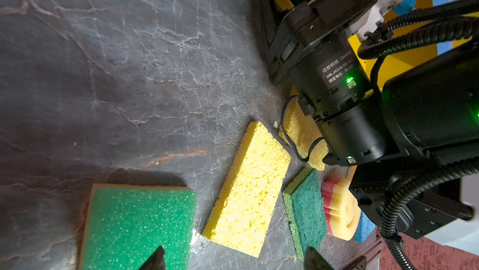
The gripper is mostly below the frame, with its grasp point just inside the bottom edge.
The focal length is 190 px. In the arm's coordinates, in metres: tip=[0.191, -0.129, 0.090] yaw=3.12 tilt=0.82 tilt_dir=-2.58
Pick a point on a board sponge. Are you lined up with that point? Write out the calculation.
Board sponge: at (140, 218)
Spot straight below the gripper: (174, 220)
Offset right in the picture ≈ -0.023 m
Offset up in the picture ≈ 0.008 m
Picture right, in the arm's axes = (cos(yaw), sin(yaw)) = (cos(3.12), sin(3.12)) = (-1.000, 0.022)
Picture up, in the arm's axes = (-sin(yaw), cos(yaw)) = (-0.022, -1.000)
Move = offset right × picture right + offset up × picture up = -0.023 × (-1.000, 0.022) + 0.008 × (-0.022, -1.000) = (0.023, -0.009) m
Target = tip + move = (0.191, -0.129) + (0.023, -0.009) = (0.214, -0.138) m
Distance to move = √(0.023² + (-0.009)²) = 0.025 m
Lined up (within 0.02 m)? 0.025 ≥ 0.02, so no
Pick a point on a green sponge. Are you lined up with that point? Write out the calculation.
Green sponge: at (302, 197)
Spot straight below the gripper: (174, 220)
Offset right in the picture ≈ 0.184 m
Offset up in the picture ≈ -0.020 m, ignoring height (the point only appears above the landing spot because of the viewpoint)
Picture right, in the arm's axes = (cos(yaw), sin(yaw)) = (cos(3.12), sin(3.12)) = (-1.000, 0.022)
Picture up, in the arm's axes = (-sin(yaw), cos(yaw)) = (-0.022, -1.000)
Move = offset right × picture right + offset up × picture up = 0.184 × (-1.000, 0.022) + (-0.020) × (-0.022, -1.000) = (-0.184, 0.024) m
Target = tip + move = (0.191, -0.129) + (-0.184, 0.024) = (0.007, -0.105) m
Distance to move = √((-0.184)² + 0.024²) = 0.186 m
Lined up (within 0.02 m)? 0.186 ≥ 0.02, so no
